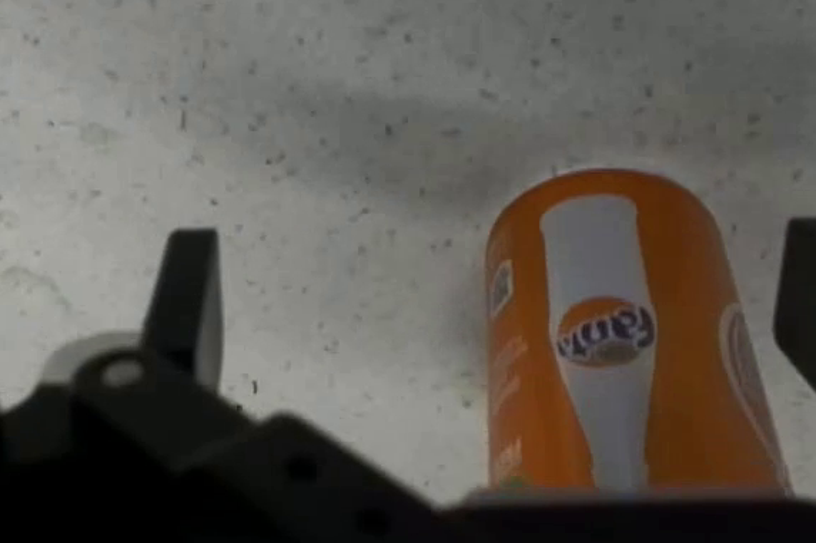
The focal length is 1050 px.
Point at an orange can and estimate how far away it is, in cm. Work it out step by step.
Position in the image: (626, 386)
Edges: (490, 333), (747, 329)
Size in pixels = √((747 − 490)² + (333 − 329)²) = 257 px
Physical size ≈ 5.0 cm
Depth = focal length × physical size / size in pixels = 1050 × 5.0 / 257 = 20.4 cm
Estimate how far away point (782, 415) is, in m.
0.282
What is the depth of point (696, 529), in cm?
9.3
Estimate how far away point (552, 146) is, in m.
0.236
